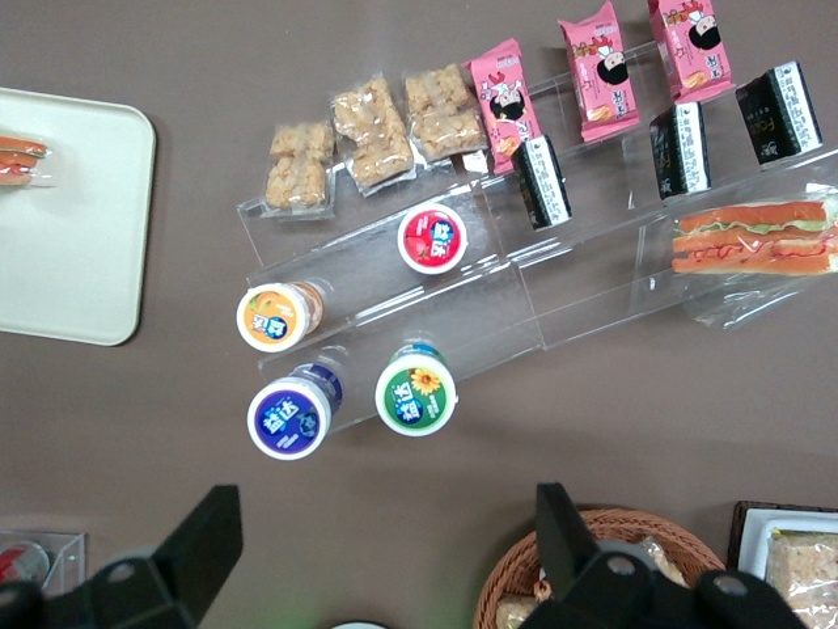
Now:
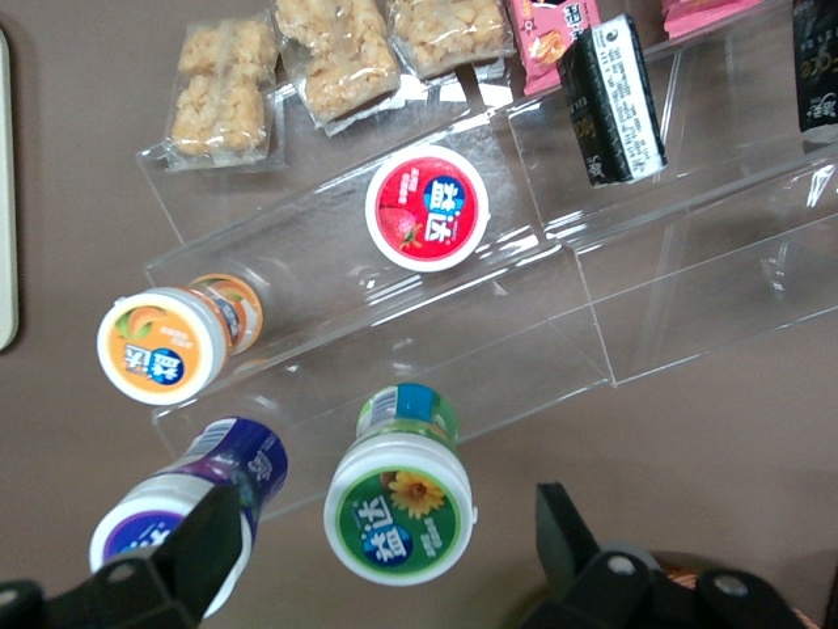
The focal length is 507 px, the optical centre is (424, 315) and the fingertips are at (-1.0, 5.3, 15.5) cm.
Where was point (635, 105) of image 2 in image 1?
[551, 183]
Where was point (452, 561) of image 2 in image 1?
[444, 421]
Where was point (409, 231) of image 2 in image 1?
[421, 250]
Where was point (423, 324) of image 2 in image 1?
[428, 309]
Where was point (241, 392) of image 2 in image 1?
[315, 349]
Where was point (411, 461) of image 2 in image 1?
[423, 363]
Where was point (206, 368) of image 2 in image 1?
[300, 329]
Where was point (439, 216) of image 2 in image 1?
[439, 242]
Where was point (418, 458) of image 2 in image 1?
[427, 362]
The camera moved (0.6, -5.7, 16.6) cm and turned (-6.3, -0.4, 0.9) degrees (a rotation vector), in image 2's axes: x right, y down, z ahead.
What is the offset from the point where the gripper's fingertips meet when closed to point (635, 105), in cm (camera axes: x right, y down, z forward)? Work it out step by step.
In image 1: (551, 183)
Lens distortion: small
With the camera's turn undone = (551, 183) rotated by (6.3, 0.4, -0.9) degrees = (557, 119)
Disparity in x = 557 - 635 = -78 px
Pixels from centre = 557 - 424 = 133 px
Depth = (focal length × move right - pixels from centre × move ahead) / disparity = (507 × 0.6 - 133 × 16.6) / (-78) = (304.2 - 2207.8) / (-78) = -1903.6 / (-78) = 24.4 cm
Right of the camera ≈ 10.3 cm
Down from the camera ≈ -10.3 cm
From the fingertips = (right, down, depth) - fingertips = (10.3, -10.3, 24.4) - (-1.0, 5.3, 15.5) = (11.3, -15.6, 8.9) cm
Would closing now pinch that exact spot? no
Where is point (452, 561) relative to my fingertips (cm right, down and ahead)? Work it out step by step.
In image 1: (444, 421)
Lens distortion: small
With the camera's turn undone = (444, 421) rotated by (6.3, 0.4, -0.9) degrees = (448, 364)
Disparity in y = 364 - 561 = -197 px
Pixels from centre = 364 - 315 = 49 px
Depth = (focal length × move down - pixels from centre × move ahead) / disparity = (507 × (-5.7) - 49 × 16.6) / (-197) = (-2889.9 - 813.4) / (-197) = -3703.3 / (-197) = 18.8 cm
Right of the camera = (x - centre x) × depth / focal length = (452 - 424) × 18.8 / 507 = 1.0 cm
Down from the camera = (y - centre y) × depth / focal length = (561 - 315) × 18.8 / 507 = 9.1 cm
From the fingertips = (right, down, depth) - fingertips = (1.0, 9.1, 18.8) - (-1.0, 5.3, 15.5) = (2.0, 3.8, 3.3) cm
Would closing now pinch that exact spot? no
